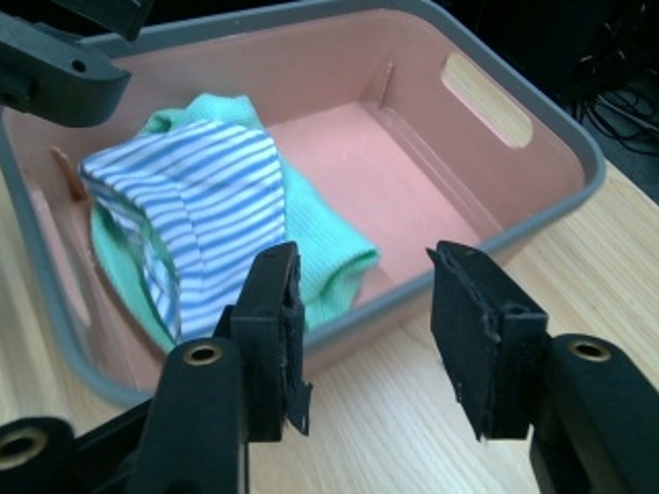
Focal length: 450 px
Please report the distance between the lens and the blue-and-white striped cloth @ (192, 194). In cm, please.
approximately 25.6 centimeters

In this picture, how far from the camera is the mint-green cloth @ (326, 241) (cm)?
approximately 24.5 centimeters

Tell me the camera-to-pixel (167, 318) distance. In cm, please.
approximately 22.4 centimeters

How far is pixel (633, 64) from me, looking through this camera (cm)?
approximately 160.7 centimeters

